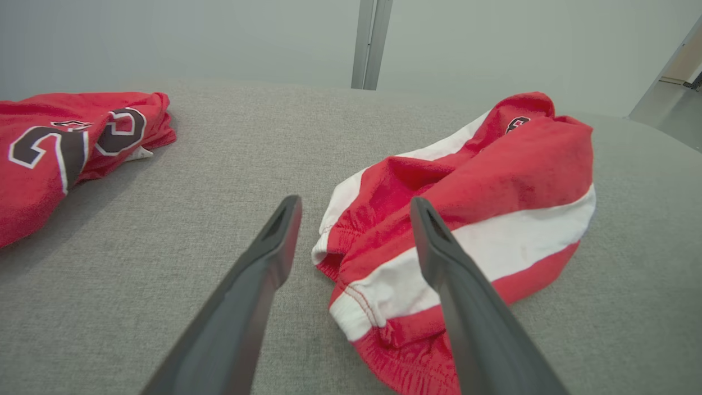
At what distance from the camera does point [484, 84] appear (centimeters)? ~79.0 centimetres
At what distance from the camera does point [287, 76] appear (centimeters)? ~70.4 centimetres
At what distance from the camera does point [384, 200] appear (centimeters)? ~21.1 centimetres
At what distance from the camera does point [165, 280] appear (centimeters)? ~16.9 centimetres
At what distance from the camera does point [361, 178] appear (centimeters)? ~20.5 centimetres
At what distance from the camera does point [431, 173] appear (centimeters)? ~22.8 centimetres
